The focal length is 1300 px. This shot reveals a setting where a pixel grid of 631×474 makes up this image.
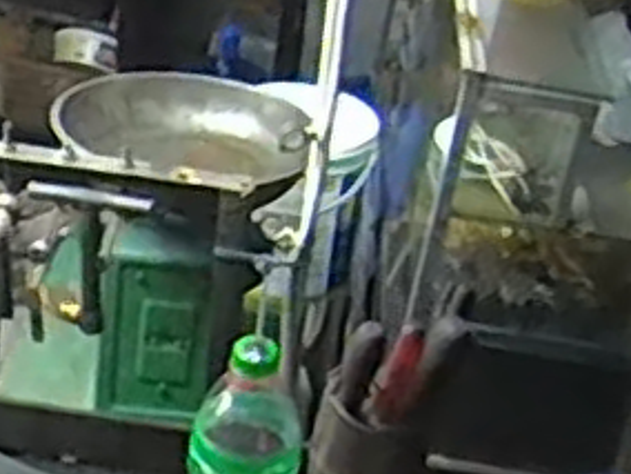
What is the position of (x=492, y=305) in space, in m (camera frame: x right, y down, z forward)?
(0.151, 0.059, 1.133)

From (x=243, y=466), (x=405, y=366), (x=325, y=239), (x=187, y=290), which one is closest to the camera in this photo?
(x=243, y=466)

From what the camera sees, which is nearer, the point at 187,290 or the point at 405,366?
the point at 405,366

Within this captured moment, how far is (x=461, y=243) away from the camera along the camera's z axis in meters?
1.19

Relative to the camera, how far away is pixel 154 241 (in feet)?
3.88

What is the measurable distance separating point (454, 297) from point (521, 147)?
183 millimetres

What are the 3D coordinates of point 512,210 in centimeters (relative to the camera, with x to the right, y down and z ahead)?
(16.2, -2.2, 108.6)

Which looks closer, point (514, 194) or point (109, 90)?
point (514, 194)

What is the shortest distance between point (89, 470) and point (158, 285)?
178 mm

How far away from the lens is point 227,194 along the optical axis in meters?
0.97

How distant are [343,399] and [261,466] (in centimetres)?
10.9

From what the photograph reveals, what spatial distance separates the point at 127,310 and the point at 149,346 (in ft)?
0.14

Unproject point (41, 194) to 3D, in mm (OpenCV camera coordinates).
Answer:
(-207, -32, 974)

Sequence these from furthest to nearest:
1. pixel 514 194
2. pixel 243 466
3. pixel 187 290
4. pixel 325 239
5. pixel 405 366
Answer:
pixel 325 239 > pixel 187 290 > pixel 514 194 > pixel 405 366 > pixel 243 466

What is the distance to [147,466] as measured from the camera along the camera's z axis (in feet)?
3.81

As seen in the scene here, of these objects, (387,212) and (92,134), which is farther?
(387,212)

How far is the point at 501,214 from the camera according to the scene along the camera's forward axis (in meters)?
1.09

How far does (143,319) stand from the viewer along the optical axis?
1239 millimetres

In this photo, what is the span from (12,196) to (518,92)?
0.40 meters

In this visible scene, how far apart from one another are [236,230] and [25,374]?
409mm

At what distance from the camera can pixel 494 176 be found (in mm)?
1097

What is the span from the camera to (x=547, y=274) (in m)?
1.19

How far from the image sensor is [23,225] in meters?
0.98
